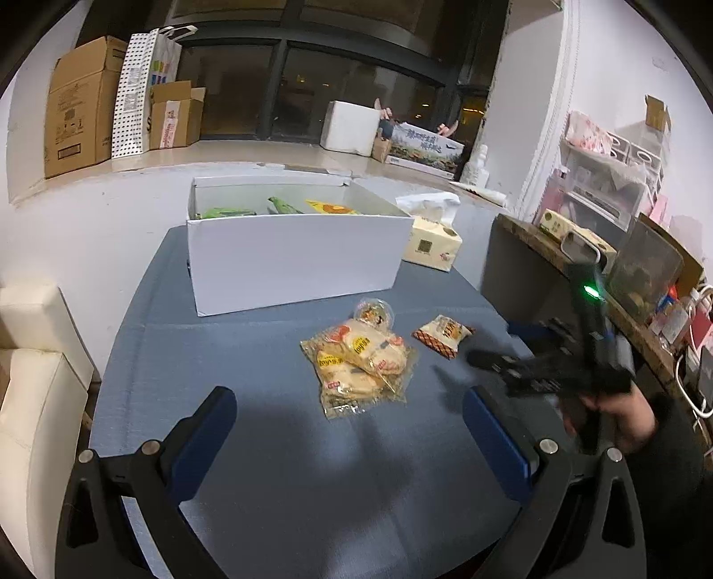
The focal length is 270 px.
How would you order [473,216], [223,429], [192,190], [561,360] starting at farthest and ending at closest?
[473,216]
[192,190]
[561,360]
[223,429]

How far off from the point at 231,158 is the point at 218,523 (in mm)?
597

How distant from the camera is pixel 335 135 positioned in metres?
0.773

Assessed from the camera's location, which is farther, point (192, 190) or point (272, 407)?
point (192, 190)

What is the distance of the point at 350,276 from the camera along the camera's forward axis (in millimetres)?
367

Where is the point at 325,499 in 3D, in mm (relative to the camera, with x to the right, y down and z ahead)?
(-20, 145, 171)

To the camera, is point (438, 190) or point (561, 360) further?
point (438, 190)

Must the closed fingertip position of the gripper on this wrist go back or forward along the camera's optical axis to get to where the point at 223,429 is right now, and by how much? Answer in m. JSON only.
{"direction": "back", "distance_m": 0.040}

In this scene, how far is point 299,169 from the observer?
1.602ft

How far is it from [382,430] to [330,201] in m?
0.416

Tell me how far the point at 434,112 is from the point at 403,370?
1191 millimetres

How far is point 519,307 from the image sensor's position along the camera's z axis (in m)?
1.076

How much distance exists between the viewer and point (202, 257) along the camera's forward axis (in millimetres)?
247

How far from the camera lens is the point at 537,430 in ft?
0.829

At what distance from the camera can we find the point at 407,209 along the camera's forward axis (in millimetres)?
477

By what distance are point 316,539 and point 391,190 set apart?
622mm

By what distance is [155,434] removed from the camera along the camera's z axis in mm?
169

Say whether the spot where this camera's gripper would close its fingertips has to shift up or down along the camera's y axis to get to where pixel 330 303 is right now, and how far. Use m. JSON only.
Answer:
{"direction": "up", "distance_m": 0.042}

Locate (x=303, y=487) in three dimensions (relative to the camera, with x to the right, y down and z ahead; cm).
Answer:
(-3.7, 13.7, 17.5)

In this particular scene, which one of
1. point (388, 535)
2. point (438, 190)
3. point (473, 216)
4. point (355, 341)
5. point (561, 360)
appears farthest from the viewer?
point (473, 216)

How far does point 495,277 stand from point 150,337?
0.986m

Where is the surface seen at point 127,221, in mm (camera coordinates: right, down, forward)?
(-469, -182, 409)

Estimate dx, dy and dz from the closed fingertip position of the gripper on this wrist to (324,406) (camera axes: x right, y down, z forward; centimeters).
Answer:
(-2.4, 5.4, 10.5)

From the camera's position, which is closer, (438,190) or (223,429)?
(223,429)

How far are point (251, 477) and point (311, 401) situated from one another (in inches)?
3.62

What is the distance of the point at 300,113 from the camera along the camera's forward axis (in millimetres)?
840

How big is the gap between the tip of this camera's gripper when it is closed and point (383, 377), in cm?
12.3
